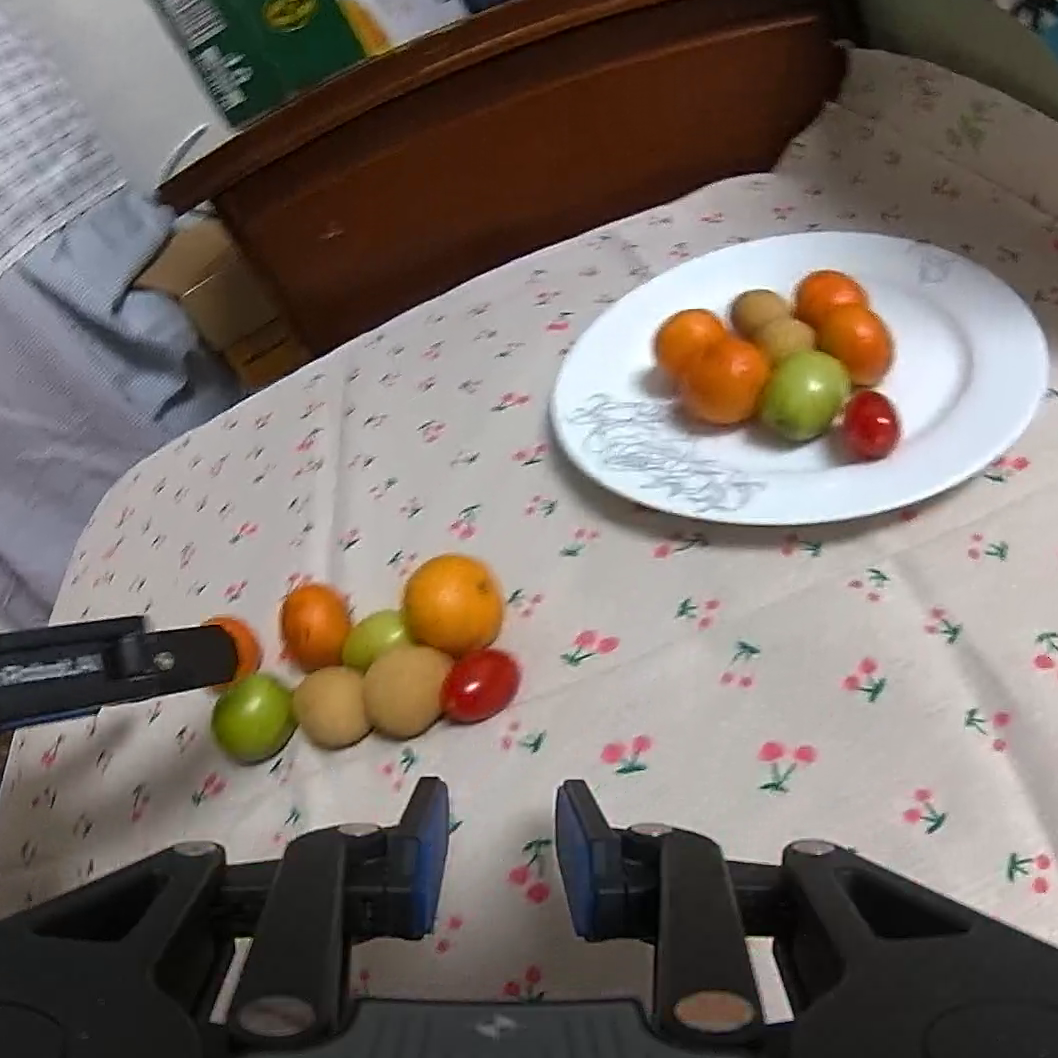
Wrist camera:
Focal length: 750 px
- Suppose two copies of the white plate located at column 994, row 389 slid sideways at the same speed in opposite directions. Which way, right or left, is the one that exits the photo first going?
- right
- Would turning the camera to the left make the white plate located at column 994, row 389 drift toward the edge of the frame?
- yes
